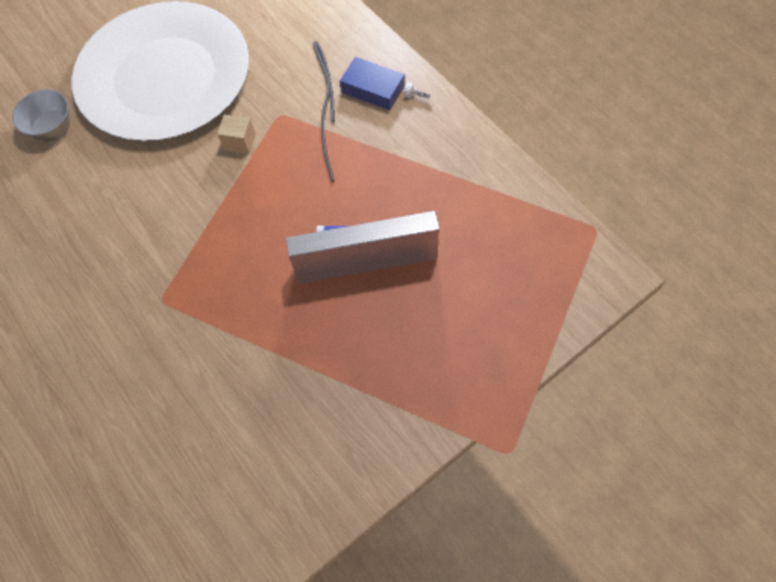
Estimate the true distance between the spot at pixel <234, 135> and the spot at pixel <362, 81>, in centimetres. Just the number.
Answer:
19.4
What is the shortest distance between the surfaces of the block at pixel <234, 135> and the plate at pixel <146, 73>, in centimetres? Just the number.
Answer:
1.8
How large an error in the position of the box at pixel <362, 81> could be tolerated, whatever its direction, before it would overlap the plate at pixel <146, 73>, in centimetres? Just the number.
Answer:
13.4
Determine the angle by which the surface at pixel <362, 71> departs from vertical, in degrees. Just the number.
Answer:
90
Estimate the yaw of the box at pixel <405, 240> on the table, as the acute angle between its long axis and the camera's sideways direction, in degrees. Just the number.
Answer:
10
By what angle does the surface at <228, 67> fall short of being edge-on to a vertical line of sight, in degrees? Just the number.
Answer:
72
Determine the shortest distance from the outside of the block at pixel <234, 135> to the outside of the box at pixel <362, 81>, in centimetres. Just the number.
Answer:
13.5
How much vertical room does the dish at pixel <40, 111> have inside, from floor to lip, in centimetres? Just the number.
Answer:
2.9
